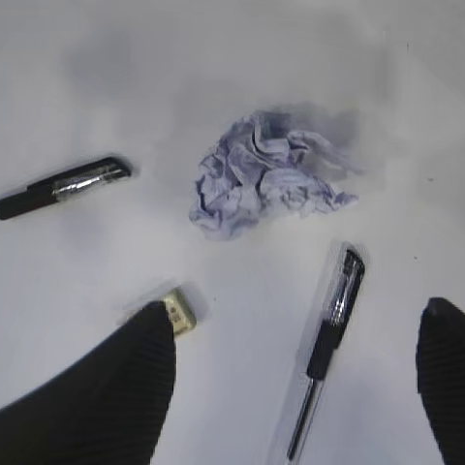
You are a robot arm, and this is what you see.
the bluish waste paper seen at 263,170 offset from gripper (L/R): 12 millimetres left
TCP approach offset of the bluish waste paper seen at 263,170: 97 millimetres
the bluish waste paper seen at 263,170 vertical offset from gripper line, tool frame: 5 millimetres up
